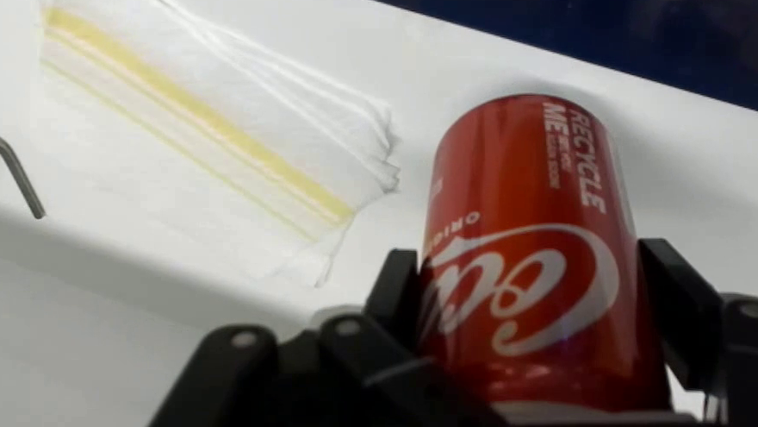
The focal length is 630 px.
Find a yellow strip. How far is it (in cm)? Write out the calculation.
Position in the image: (67, 21)
Edges: (48, 10), (350, 214)
Apparent span = √((350 - 48)² + (214 - 10)²) = 364 px
True span ≈ 14.8 cm
Depth = focal length · true span / apparent span = 630 · 14.8 / 364 = 25.6 cm
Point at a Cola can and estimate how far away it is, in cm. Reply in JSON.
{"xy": [534, 319], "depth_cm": 12.8}
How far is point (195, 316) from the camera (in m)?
0.445
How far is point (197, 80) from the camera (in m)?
0.255
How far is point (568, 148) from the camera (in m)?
0.166
